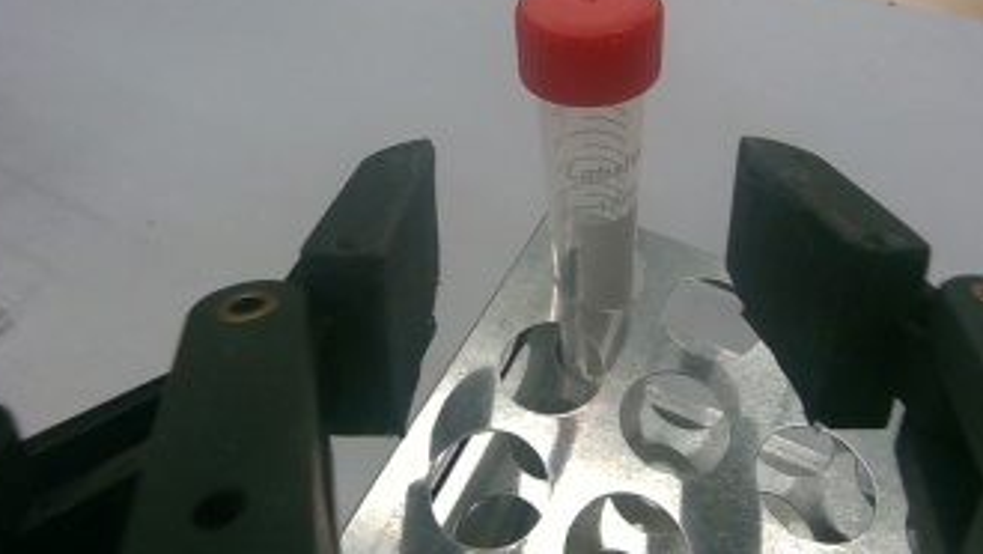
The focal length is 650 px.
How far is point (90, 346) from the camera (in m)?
0.201
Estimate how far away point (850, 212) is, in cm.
8.0
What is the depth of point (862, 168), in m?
0.261
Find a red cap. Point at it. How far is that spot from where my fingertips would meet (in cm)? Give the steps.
Where the fingertips would meet: at (590, 234), depth ≈ 11.2 cm
Red cap: at (588, 10), depth ≈ 9.0 cm
Ahead = object depth − fingertip depth = 9.0 − 11.2 = -2.2 cm
Right of the fingertips ≈ -0.2 cm
Down from the fingertips ≈ -3.2 cm
Straight-line distance = √(ahead² + right² + down²) = √((-2.2)² + (-0.2)² + (-3.2)²) = 3.9 cm
